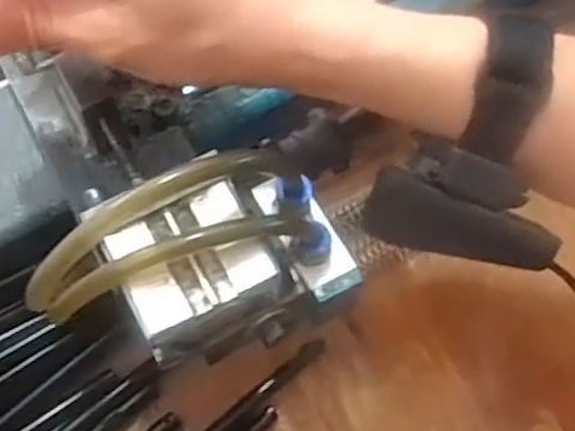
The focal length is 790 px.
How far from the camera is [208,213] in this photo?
0.922 feet

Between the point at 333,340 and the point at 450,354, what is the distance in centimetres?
6.4

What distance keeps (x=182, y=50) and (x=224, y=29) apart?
17 millimetres

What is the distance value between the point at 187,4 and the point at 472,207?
12.6 cm

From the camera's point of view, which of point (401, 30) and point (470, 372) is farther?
point (470, 372)

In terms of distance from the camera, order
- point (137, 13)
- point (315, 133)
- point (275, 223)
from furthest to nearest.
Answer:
point (315, 133) → point (275, 223) → point (137, 13)

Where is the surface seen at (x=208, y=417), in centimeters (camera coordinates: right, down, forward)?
(-4.1, 10.5, 40.7)

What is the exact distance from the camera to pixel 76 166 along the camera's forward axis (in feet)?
1.152

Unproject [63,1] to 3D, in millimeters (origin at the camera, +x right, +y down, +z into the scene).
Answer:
(-79, -75, 275)

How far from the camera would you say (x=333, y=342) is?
42.4cm

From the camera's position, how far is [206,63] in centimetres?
27.9

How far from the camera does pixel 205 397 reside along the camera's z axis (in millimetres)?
409

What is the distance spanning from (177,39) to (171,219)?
63mm

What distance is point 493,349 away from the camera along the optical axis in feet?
1.421

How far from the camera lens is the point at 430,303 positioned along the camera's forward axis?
17.16 inches

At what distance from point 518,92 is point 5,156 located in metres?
0.232

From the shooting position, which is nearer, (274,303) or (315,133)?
(274,303)

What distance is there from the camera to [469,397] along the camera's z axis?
0.423 meters

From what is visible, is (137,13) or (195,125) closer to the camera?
(137,13)

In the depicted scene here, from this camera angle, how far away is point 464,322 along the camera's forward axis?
0.435 m

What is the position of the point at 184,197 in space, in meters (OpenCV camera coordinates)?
(-0.037, -0.006, 0.282)

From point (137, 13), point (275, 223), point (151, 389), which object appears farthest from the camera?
point (151, 389)

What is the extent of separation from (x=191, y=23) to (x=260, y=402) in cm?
21.5
